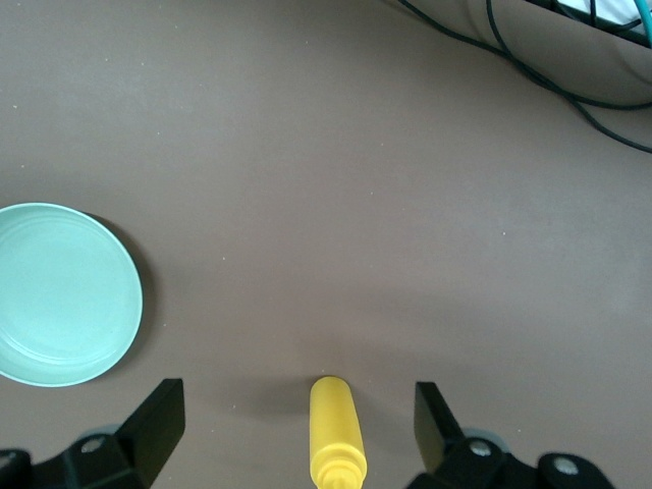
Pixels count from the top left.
the round mint-green plate at (71,292) from gripper fingertips: 38.3cm.
tip-to-yellow squeeze bottle at (338,463) offset: Right 2.1cm, then down 13.5cm, then forward 14.1cm.
